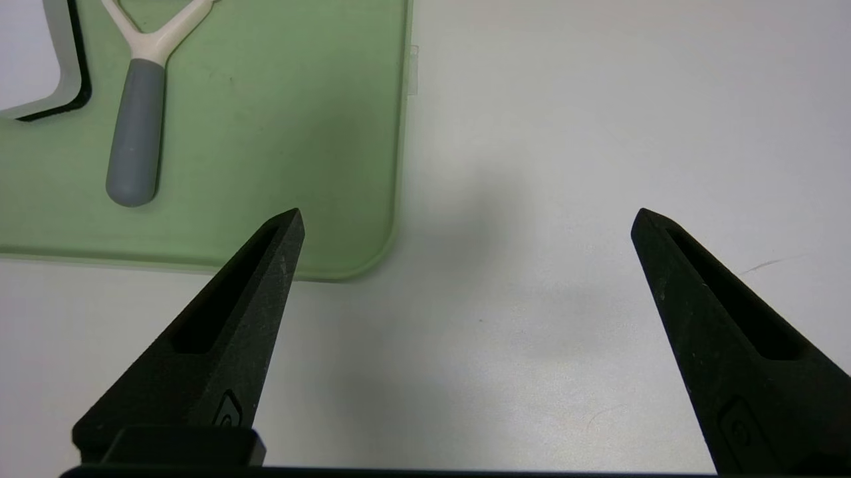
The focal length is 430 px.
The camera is 24 centimeters above the table.
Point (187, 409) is 19 centimeters above the table.
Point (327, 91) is 0 centimeters above the table.
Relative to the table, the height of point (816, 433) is 18 centimeters.
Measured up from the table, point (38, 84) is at 3 centimeters.
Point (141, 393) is 18 centimeters above the table.
